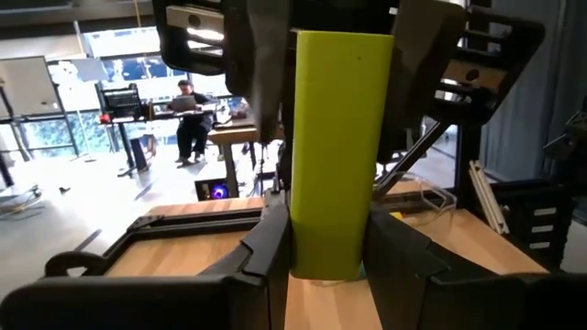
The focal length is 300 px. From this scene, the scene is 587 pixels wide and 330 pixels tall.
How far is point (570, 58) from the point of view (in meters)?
1.963

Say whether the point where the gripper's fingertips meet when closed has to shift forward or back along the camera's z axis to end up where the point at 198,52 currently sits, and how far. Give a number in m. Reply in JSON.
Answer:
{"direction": "forward", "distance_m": 0.058}

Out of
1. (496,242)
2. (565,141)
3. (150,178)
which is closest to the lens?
(496,242)

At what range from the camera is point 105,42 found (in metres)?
4.042

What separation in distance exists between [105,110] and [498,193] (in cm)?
449.1

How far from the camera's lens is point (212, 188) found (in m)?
2.202

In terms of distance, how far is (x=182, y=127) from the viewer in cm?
406.0

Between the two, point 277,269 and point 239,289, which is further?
point 277,269

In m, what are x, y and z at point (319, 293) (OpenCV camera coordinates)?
(0.035, 0.187, 0.440)

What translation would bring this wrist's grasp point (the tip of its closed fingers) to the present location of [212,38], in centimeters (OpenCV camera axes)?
(-5.5, -8.8, 4.7)

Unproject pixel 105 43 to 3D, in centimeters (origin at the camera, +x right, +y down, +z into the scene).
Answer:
(-263.3, -171.4, 404.3)

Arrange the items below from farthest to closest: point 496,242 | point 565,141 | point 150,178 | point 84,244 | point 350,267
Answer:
point 150,178, point 84,244, point 565,141, point 496,242, point 350,267

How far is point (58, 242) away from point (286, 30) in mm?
3248

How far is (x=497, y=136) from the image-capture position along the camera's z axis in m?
2.617

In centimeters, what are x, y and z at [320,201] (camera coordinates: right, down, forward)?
(0.7, 1.0, 9.1)

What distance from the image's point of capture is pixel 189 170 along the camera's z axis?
163.08 inches

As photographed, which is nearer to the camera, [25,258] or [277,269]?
[277,269]

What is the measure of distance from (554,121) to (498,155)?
1.828ft

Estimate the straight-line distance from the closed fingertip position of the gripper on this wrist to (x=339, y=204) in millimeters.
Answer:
20

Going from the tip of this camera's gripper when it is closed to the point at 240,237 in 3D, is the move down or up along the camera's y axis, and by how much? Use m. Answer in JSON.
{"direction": "down", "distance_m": 0.127}

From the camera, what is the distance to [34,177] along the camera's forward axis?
397.5 cm

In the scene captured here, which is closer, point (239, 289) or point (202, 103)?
point (239, 289)

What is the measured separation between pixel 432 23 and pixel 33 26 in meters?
5.393

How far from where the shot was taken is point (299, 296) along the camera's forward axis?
1.437 feet

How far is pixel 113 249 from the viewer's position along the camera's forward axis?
584 mm

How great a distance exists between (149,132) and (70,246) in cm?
211.3

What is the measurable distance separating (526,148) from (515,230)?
2.149 m
